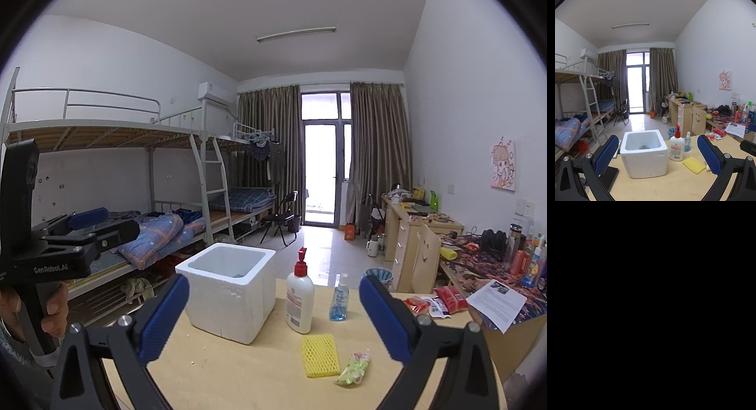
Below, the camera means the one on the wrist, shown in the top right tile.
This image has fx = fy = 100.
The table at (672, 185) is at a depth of 261 millimeters.
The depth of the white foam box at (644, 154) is 287 millimeters.
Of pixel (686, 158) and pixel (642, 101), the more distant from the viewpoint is pixel (642, 101).
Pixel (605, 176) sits 278 millimeters from the camera.
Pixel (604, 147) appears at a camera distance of 75 millimeters.
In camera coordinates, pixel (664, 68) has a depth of 3599 millimeters.
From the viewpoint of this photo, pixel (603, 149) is 72 millimeters away.
